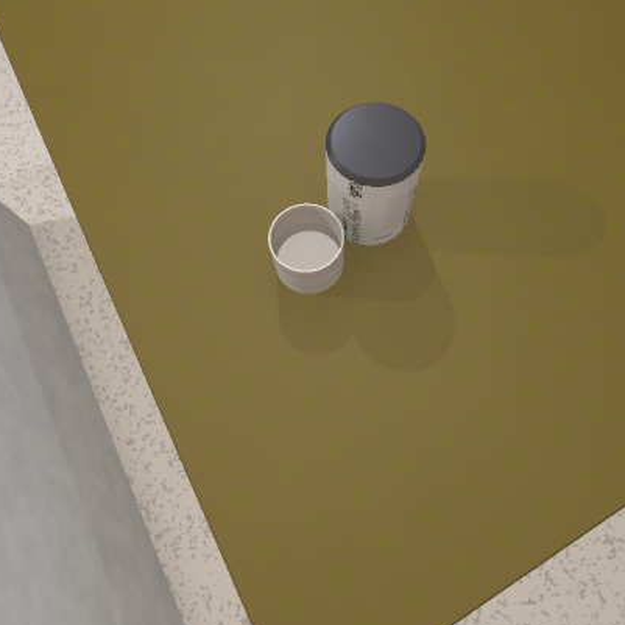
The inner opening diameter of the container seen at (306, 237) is 0.06 m.
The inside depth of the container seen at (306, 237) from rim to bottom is 0.05 m.
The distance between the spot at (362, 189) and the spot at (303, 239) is 0.11 m.
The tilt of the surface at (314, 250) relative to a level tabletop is 0°.
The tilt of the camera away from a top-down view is 17°.
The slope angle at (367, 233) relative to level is 90°.
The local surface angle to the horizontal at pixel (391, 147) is 0°.
